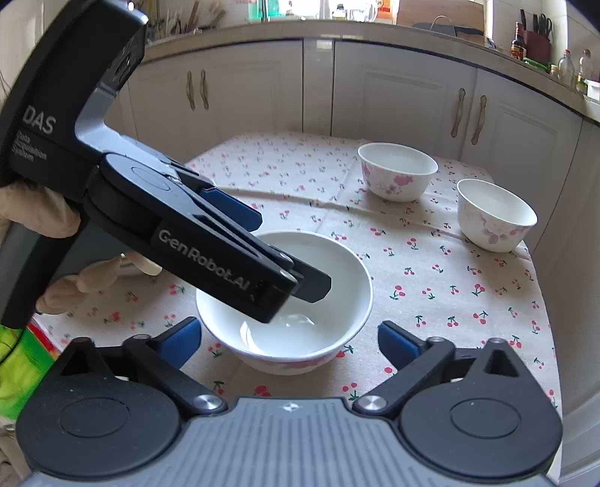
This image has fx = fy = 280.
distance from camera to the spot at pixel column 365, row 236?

Approximately 28.8 centimetres

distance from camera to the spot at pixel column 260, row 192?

Approximately 35.8 centimetres

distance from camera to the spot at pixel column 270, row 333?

Approximately 17.2 centimetres

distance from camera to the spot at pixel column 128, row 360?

Approximately 7.6 centimetres

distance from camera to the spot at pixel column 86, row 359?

Approximately 6.8 centimetres

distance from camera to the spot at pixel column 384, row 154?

Approximately 37.4 centimetres

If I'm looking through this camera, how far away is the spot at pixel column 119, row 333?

Approximately 19.6 centimetres

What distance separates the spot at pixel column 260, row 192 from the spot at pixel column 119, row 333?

Approximately 24.3 centimetres

